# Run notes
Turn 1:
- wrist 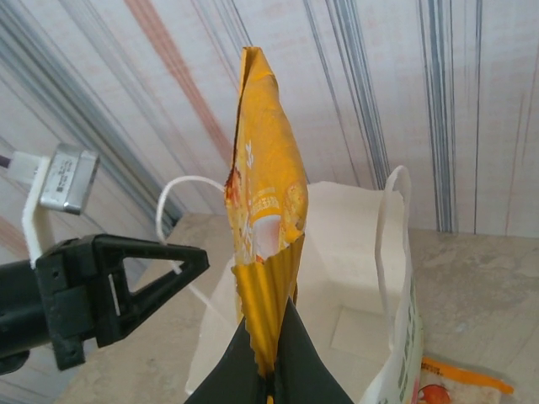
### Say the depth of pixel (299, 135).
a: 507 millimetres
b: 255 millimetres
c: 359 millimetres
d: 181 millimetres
a

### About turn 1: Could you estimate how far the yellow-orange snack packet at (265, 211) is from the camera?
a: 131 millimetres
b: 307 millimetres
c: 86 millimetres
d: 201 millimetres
c

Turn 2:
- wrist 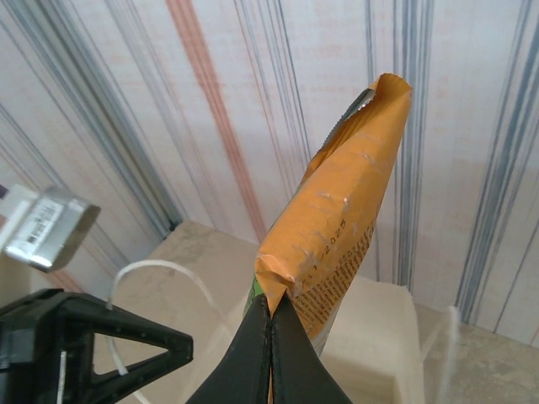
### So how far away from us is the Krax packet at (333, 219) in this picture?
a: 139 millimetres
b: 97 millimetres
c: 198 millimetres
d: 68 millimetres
b

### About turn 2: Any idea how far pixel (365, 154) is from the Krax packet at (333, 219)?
23 millimetres.

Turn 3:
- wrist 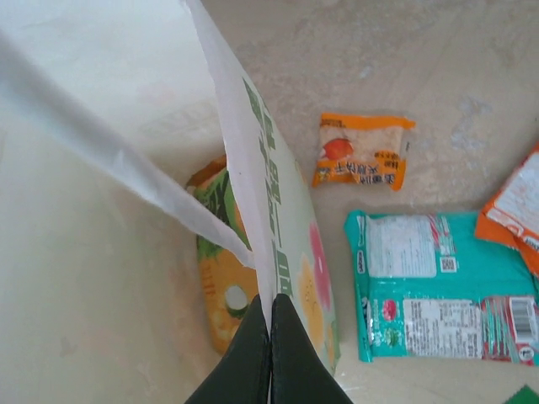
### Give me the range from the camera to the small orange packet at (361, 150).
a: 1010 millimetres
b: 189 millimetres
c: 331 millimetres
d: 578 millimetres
c

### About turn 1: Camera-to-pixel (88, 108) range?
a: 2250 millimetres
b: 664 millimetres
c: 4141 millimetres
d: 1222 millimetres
b

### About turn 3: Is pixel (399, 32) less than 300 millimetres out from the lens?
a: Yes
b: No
b

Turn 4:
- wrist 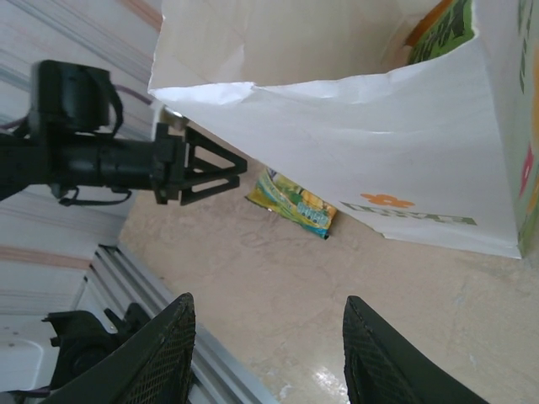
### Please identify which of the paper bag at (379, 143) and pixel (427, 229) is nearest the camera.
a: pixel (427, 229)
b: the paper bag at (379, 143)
b

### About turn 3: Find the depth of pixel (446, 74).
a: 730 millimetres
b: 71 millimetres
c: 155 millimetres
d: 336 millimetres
d

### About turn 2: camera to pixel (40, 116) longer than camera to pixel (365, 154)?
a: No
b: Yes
b

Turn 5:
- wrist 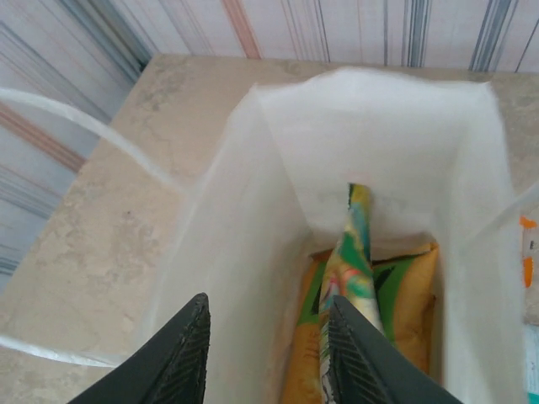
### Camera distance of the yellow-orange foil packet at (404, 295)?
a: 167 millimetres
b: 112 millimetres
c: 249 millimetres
c

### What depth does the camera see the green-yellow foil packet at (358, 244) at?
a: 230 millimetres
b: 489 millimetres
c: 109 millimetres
a

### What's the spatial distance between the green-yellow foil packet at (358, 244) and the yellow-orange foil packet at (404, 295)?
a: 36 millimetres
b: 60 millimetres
b

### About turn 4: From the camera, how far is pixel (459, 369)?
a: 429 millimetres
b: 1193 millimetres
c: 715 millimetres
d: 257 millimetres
d

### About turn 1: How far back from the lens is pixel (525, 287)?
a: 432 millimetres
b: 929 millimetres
a

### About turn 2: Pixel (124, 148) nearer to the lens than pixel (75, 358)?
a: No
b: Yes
a

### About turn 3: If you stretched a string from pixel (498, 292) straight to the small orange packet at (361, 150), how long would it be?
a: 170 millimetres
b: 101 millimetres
a

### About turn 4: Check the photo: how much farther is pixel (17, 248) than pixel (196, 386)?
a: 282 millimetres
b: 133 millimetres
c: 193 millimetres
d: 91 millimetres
c

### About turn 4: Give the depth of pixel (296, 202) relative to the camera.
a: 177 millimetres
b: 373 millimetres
b

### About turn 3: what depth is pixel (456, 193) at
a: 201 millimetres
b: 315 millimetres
b

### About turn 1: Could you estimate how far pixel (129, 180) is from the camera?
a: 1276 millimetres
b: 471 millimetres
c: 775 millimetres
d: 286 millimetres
c

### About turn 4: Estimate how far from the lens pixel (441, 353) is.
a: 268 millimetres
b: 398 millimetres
a

